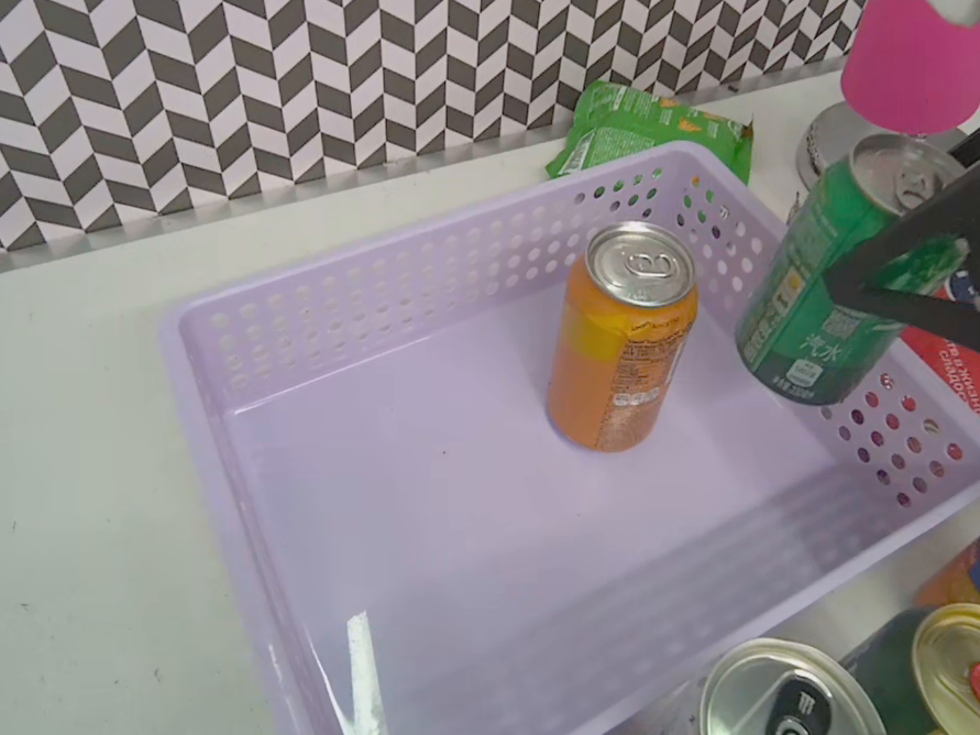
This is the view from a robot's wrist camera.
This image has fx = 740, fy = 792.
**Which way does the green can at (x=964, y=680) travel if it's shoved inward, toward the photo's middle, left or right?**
Left.

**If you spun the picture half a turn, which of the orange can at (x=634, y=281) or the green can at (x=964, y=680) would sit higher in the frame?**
The green can.

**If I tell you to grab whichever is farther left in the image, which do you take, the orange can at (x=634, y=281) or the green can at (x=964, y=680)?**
The orange can.

